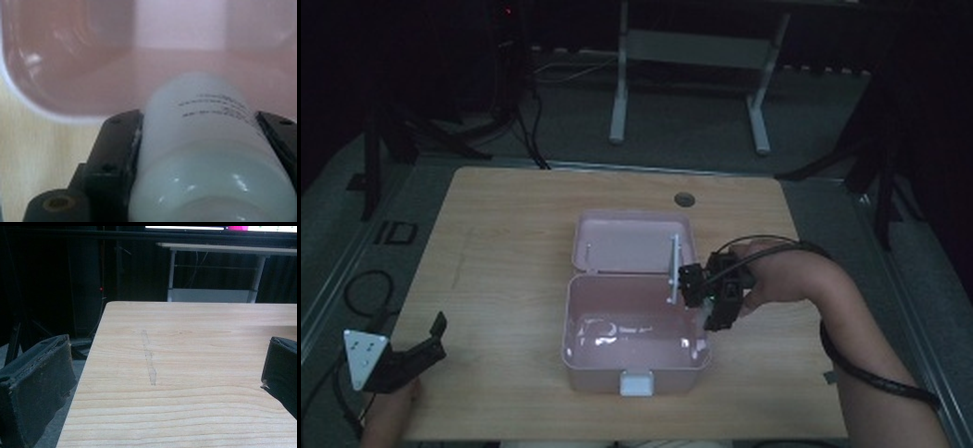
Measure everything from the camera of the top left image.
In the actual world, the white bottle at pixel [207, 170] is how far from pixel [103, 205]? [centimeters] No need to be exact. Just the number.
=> 2
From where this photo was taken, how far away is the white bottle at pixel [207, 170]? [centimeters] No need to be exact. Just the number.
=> 7
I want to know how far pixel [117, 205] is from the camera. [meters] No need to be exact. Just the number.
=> 0.08
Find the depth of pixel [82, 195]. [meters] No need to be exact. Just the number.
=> 0.07
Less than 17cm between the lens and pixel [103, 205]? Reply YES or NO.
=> YES
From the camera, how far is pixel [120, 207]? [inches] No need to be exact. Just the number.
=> 3
